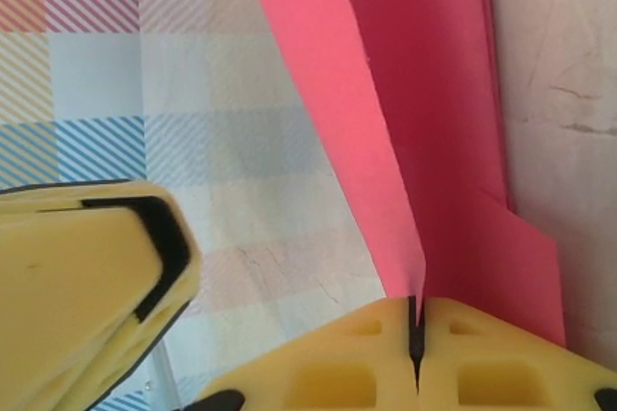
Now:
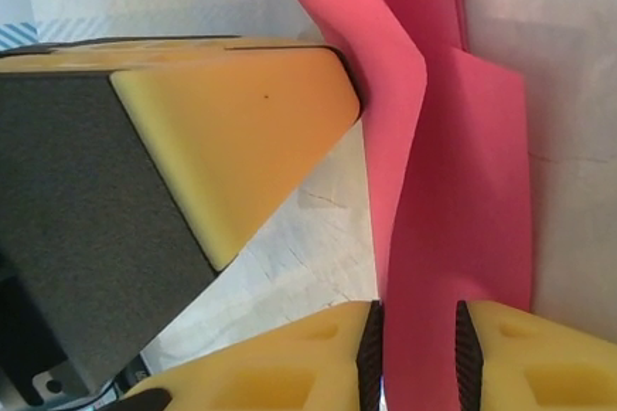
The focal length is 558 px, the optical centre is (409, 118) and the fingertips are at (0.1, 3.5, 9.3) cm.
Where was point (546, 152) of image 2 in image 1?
[587, 318]
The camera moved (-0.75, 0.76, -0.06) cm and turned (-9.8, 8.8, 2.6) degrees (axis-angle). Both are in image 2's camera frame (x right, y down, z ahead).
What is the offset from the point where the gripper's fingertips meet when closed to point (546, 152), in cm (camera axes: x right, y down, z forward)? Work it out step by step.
Match in image 1: (587, 318)
Lens distortion: small
Corrected for the turn = (587, 318) rotated by (9.8, -8.8, -2.6) degrees = (497, 205)
Shift in y = 205 - 152 = 53 px
Pixels from centre = 205 - 118 = 87 px
Depth = (focal length × move down - pixels from centre × move ahead) / shift = (558 × 0.76 - 87 × (-0.06)) / 53 = (424.08 - (-5.22)) / 53 = 429.3 / 53 = 8.1 cm
Right of the camera = (x - centre x) × depth / focal length = (546 - 409) × 8.1 / 558 = 2.0 cm
Down from the camera = (y - centre y) × depth / focal length = (152 - 118) × 8.1 / 558 = 0.5 cm
From the fingertips = (right, down, depth) - fingertips = (2.0, 0.5, 8.1) - (0.1, 3.5, 9.3) = (1.9, -3.0, -1.2) cm
Between the fingers? no
